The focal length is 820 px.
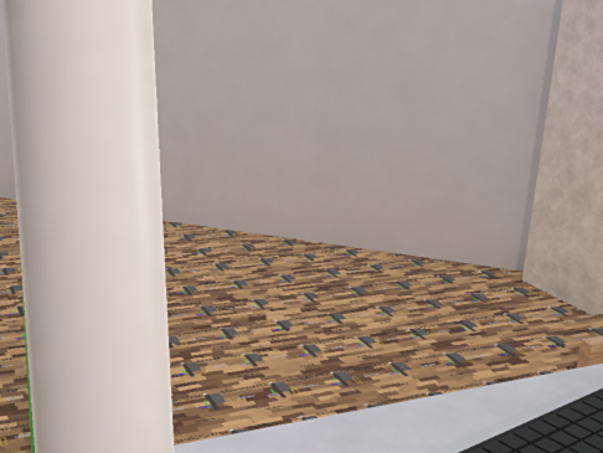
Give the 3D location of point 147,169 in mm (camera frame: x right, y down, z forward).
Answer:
(-57, -21, 299)

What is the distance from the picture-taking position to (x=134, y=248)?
29.5cm

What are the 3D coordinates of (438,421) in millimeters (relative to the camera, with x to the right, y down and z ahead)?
(117, 167, 711)

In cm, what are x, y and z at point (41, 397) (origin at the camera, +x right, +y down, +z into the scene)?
(-9.7, 6.4, 30.0)

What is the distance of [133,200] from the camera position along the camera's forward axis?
0.964 ft

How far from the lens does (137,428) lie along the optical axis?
30.1 centimetres

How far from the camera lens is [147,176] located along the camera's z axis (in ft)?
0.982

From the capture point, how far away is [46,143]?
0.928ft

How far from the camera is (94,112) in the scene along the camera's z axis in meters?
0.283

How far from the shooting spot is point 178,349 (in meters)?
2.659

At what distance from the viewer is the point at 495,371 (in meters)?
2.649

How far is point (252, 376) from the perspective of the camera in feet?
8.238
